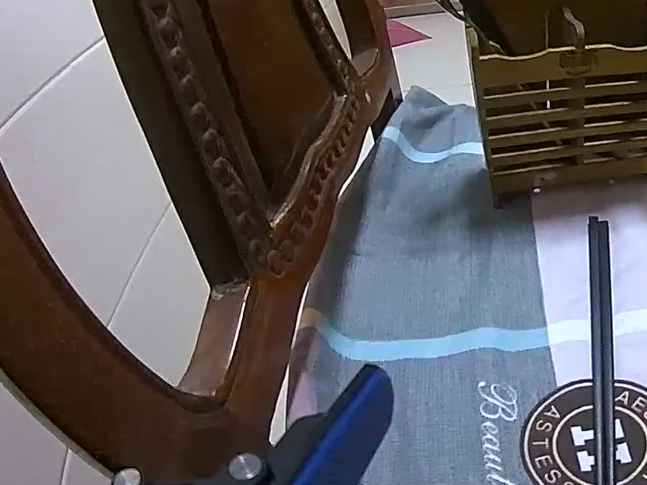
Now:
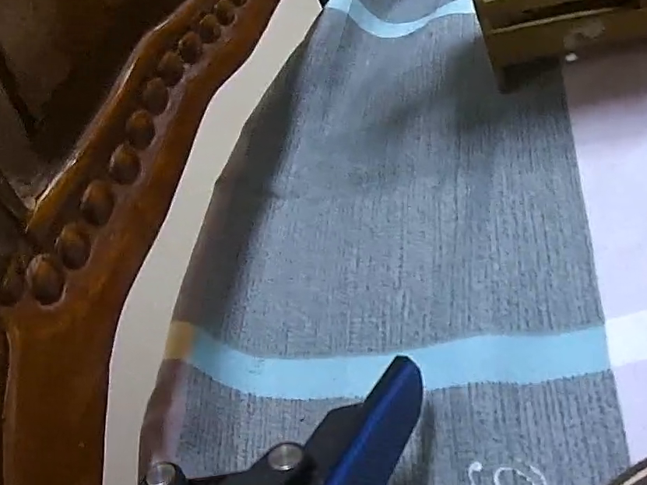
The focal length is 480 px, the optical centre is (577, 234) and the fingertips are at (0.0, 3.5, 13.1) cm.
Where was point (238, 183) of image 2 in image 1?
[335, 243]
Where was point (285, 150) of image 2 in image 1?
[361, 227]
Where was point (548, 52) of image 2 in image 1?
[525, 187]
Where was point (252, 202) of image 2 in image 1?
[344, 256]
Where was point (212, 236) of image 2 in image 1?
[324, 270]
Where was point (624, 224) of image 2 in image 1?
[560, 281]
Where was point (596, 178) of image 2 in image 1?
[547, 259]
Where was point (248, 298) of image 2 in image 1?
[346, 308]
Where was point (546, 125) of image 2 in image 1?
[521, 229]
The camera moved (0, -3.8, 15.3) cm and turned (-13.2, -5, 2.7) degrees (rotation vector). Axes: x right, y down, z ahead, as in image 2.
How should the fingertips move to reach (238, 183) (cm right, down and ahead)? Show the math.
Match in image 1: (335, 243)
Lens distortion: too large to triangulate
Depth ≈ 17.3 cm
Right of the camera ≈ -15.0 cm
Down from the camera ≈ -2.3 cm
From the fingertips = (right, down, depth) - fingertips = (-15.0, -2.3, 17.3) - (0.0, 3.5, 13.1) = (-15.0, -5.8, 4.2) cm
Between the fingers? no
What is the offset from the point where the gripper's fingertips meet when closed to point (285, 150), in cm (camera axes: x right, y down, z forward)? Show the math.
Match in image 1: (361, 227)
Lens distortion: too large to triangulate
Depth ≈ 19.5 cm
Right of the camera ≈ -13.9 cm
Down from the camera ≈ -4.0 cm
From the fingertips = (right, down, depth) - fingertips = (-13.9, -4.0, 19.5) - (0.0, 3.5, 13.1) = (-13.9, -7.5, 6.4) cm
Between the fingers? no
